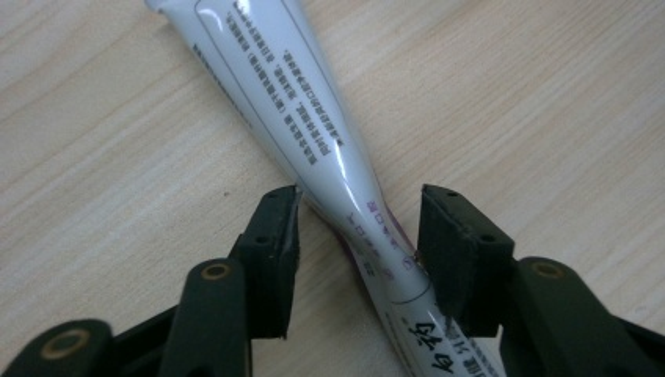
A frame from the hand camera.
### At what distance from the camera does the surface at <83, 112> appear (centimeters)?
11.3 cm.

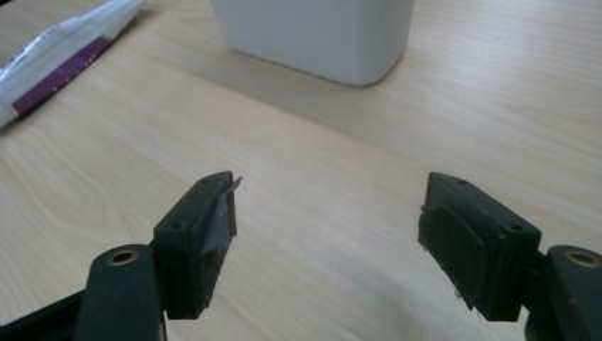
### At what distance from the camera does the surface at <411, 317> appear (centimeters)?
13.1 cm.

